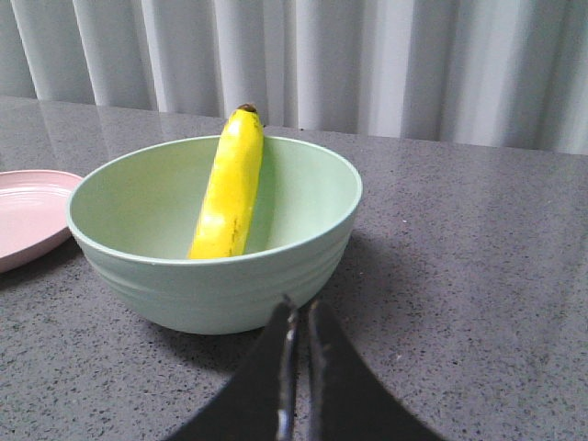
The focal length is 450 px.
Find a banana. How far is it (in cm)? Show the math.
Location: (221, 233)
Endpoints: (209, 178), (256, 191)
Span in the image = √((256 − 209)² + (191 − 178)²) = 49 px
Actual span ≈ 3.8 cm
Depth = focal length × actual span / span in the image = 450 × 3.8 / 49 = 34.9 cm
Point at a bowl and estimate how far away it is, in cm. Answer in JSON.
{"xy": [133, 209], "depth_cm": 35.9}
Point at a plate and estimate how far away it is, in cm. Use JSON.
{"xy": [33, 195], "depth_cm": 49.7}
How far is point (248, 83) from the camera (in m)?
0.748
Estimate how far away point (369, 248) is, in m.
0.409
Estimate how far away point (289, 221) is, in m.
0.392
